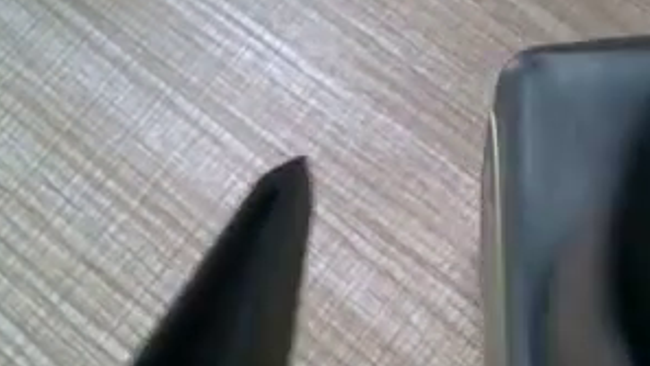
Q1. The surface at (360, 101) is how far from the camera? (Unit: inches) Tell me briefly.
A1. Depth: 6.9 in.

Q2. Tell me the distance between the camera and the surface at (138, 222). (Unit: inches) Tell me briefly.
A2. Somewhere near 7.2 in.

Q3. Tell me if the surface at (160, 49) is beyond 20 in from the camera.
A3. No

